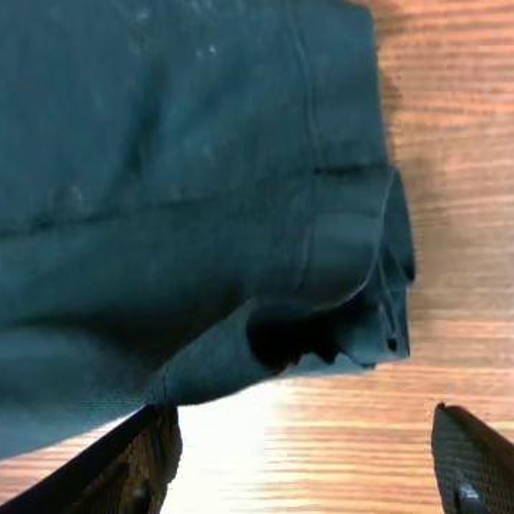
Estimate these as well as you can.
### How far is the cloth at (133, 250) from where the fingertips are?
It measures 0.122 meters.

